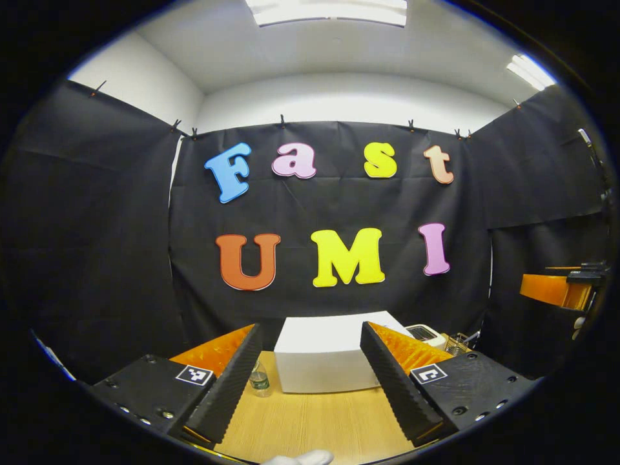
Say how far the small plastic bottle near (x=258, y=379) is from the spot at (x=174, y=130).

143.9 cm

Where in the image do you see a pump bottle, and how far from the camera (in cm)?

I can't answer that: there isn't a pump bottle in the photo.

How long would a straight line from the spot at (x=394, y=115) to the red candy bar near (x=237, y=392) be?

I can't see the red candy bar here.

